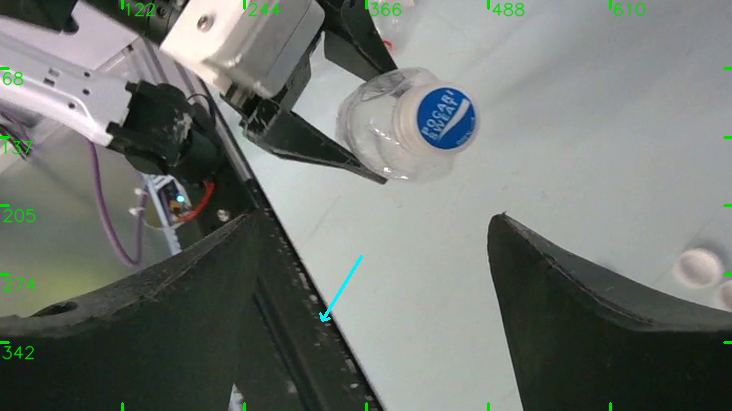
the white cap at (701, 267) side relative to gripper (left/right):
right
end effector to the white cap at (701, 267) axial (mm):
93
